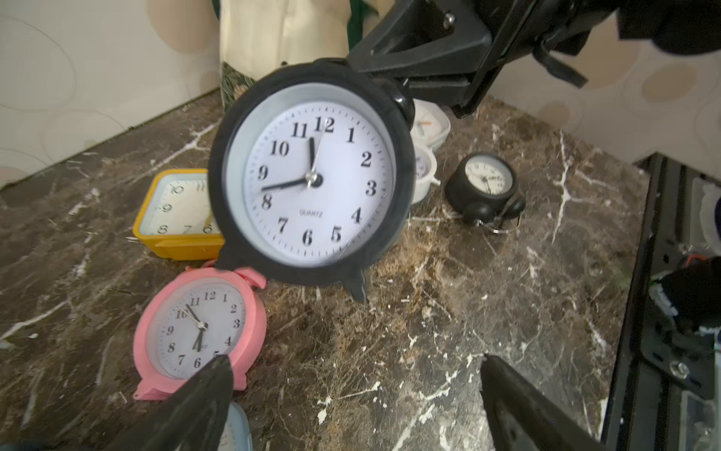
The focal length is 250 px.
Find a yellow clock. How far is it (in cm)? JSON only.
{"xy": [176, 227], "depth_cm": 29.4}
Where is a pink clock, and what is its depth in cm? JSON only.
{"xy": [204, 318], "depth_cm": 24.8}
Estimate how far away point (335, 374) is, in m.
0.253
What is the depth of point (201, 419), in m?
0.076
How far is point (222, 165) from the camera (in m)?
0.124
